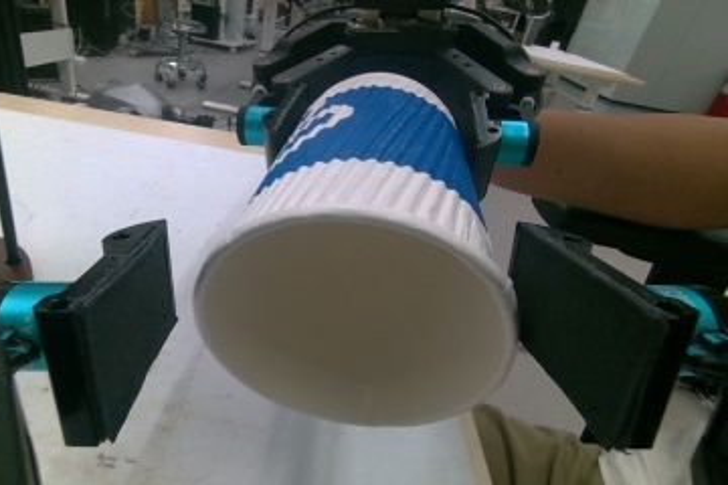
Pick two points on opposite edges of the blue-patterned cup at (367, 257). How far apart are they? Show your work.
Actual size ≈ 6.6 cm
Endpoints: (261, 184), (511, 356)
Size in pixels = √((511 - 261)² + (356 - 184)²) = 303 px
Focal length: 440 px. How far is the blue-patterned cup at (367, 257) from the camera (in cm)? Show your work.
Depth = focal length · actual size / size in pixels = 440 · 6.6 / 303 = 9.6 cm
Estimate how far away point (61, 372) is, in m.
0.07
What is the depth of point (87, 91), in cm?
251.9
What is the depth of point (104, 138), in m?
0.48
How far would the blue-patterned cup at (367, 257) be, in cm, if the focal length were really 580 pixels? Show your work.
Depth = focal length · actual size / size in pixels = 580 · 6.6 / 303 = 12.6 cm
